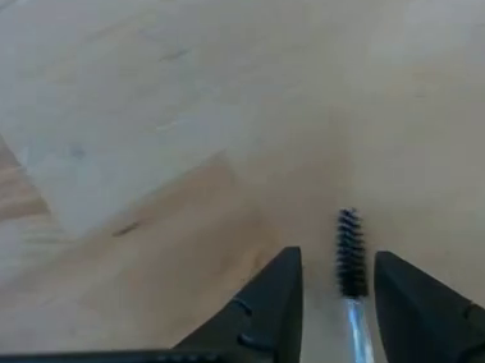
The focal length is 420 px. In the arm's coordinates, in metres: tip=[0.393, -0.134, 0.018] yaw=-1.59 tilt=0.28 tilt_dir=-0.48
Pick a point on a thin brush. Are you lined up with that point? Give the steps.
Thin brush: pixel (351, 257)
Spot straight below the gripper: (342, 266)
Gap right in the image ≈ 0.002 m
Gap up in the image ≈ 0.002 m
Image right, in the arm's axes = (cos(yaw), sin(yaw)) = (cos(-1.59), sin(-1.59)) = (-0.019, -1.000)
Image up, in the arm's axes = (-sin(yaw), cos(yaw)) = (1.000, -0.019)
Move = gap right * image right + gap up * image up = 0.002 * (-0.019, -1.000) + 0.002 * (1.000, -0.019) = (0.002, -0.002) m
New position = tip + move = (0.393, -0.134) + (0.002, -0.002) = (0.395, -0.136) m
Length of the move = sqrt(0.002^2 + (-0.002)^2) = 0.003 m
Lined up (within 0.02 m)? 0.003 < 0.02, so yes
